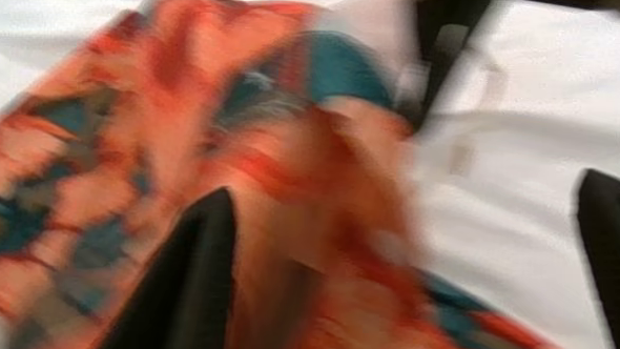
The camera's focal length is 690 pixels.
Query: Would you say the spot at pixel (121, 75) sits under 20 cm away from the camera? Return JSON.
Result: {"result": false}
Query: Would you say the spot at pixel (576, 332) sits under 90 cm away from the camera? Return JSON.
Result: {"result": true}
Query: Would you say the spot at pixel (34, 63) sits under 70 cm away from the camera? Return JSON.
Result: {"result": true}
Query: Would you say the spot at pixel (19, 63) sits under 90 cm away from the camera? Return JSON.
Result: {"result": true}
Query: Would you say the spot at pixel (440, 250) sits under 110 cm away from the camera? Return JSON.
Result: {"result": true}
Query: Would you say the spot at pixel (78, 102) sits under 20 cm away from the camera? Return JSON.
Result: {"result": false}
